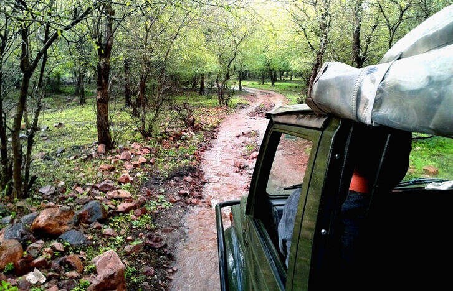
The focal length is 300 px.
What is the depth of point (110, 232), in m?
4.180
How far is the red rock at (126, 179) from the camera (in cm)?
607.4
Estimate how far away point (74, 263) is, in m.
3.277
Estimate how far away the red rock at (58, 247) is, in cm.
352.0
